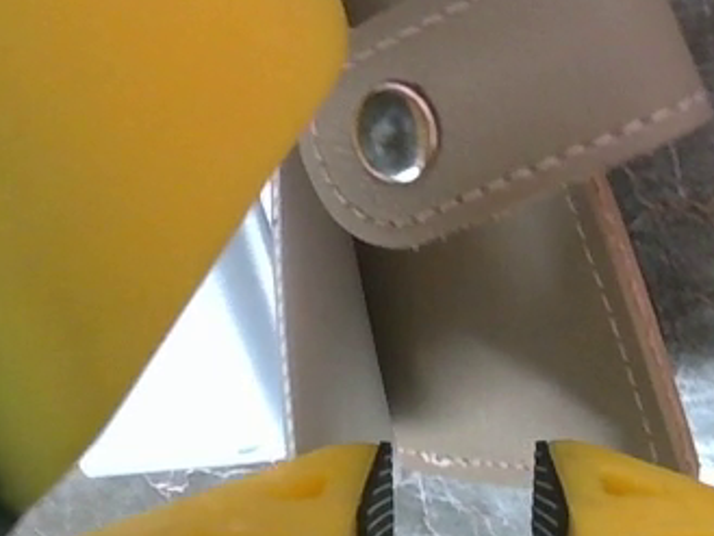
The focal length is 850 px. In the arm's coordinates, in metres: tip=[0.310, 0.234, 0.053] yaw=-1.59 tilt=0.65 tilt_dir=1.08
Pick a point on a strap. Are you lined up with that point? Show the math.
Strap: at (545, 59)
Spot straight below the gripper: (513, 439)
Gap right in the picture ≈ 0.012 m
Gap up in the picture ≈ 0.046 m
Picture right, in the arm's axes = (cos(yaw), sin(yaw)) = (cos(-1.59), sin(-1.59)) = (-0.019, -1.000)
Picture up, in the arm's axes = (-sin(yaw), cos(yaw)) = (1.000, -0.019)
Move = gap right · picture right + gap up · picture up = 0.012 · (-0.019, -1.000) + 0.046 · (1.000, -0.019) = (0.046, -0.013) m
New position = tip + move = (0.310, 0.234) + (0.046, -0.013) = (0.356, 0.221) m
Length of the move = √(0.046² + (-0.013)²) = 0.048 m
Lined up (within 0.02 m)? 0.048 ≥ 0.02, so no
